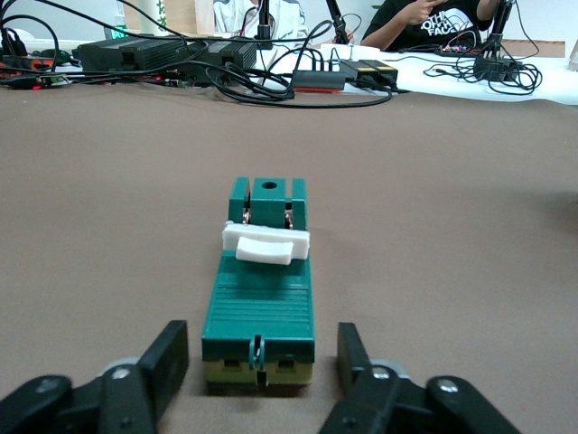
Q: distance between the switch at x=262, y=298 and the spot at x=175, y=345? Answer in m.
Approximately 0.039 m.
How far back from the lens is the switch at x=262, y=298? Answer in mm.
It's 146 mm away.
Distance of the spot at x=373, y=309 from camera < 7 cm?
nope
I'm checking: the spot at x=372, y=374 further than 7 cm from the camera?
yep
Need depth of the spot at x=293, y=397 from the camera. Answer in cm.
Close to 14.0 cm.
